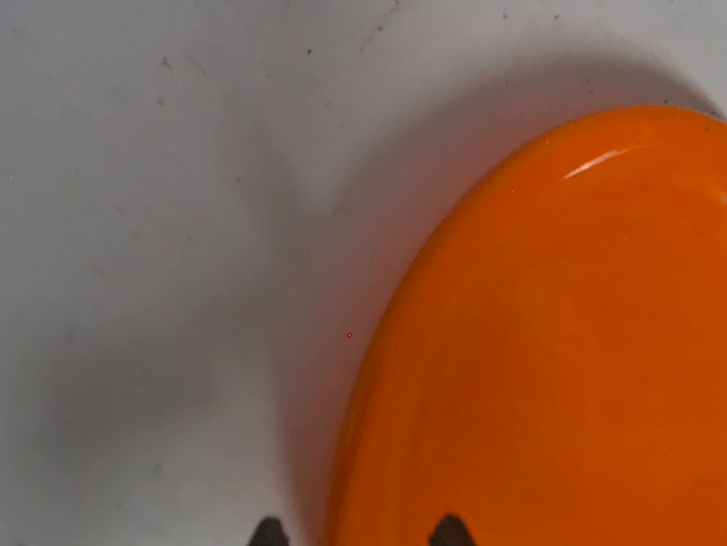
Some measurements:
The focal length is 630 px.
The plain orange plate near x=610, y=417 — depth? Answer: I'd estimate 15.1 centimeters.
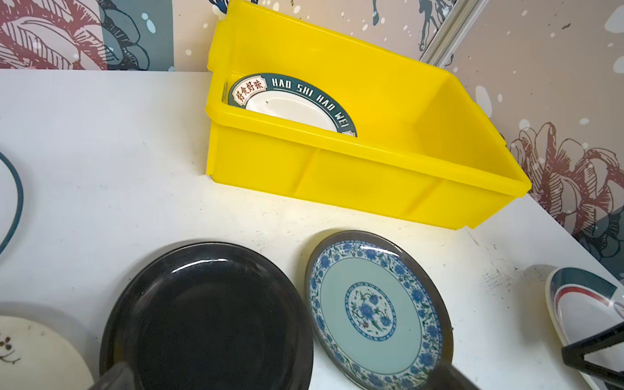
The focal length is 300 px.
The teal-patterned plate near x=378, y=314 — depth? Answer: I'd estimate 29.9 centimeters.
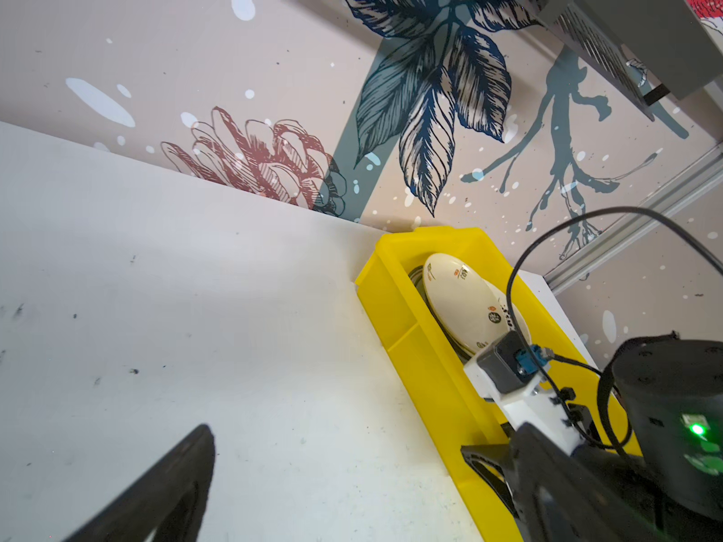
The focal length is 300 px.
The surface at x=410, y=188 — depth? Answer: I'd estimate 52.8 centimeters.
